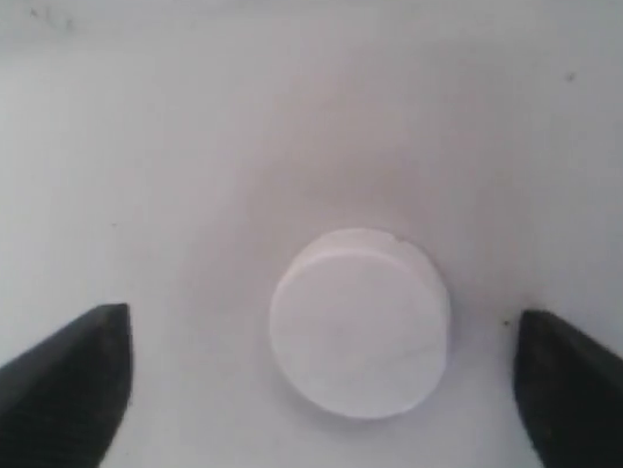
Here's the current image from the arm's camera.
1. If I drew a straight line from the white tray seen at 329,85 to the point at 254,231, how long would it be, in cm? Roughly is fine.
The distance is about 4 cm.
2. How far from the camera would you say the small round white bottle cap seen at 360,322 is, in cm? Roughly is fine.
Maybe 12 cm.
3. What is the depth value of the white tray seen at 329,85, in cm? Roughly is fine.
12 cm or so.
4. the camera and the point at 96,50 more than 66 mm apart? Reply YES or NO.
YES
